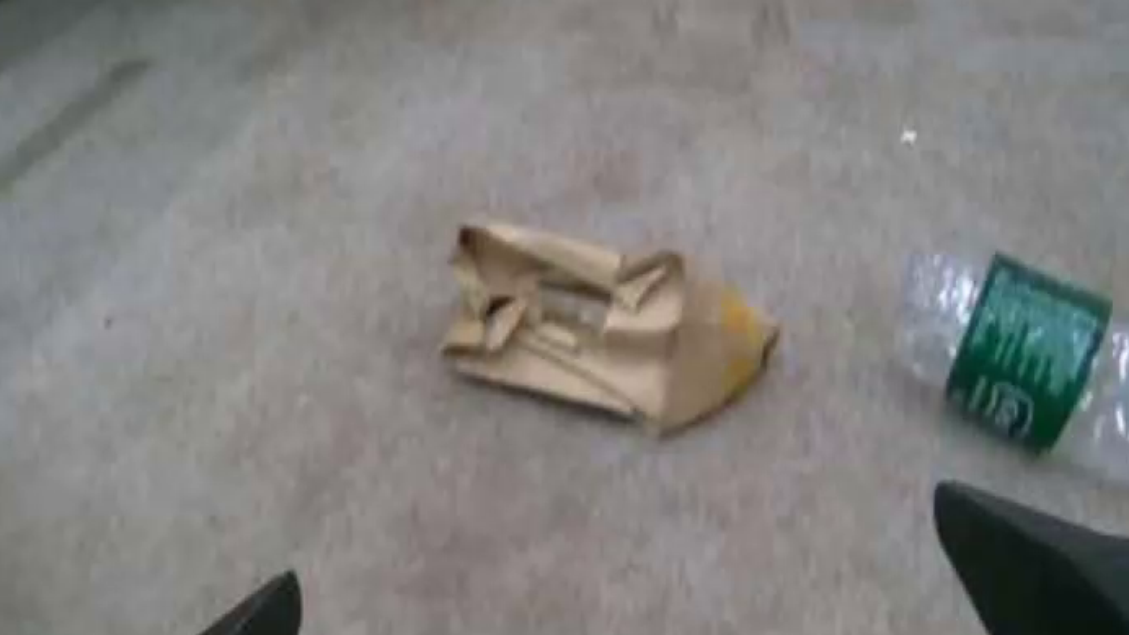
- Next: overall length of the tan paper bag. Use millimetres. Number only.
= 165
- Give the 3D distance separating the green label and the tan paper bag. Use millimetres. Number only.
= 216
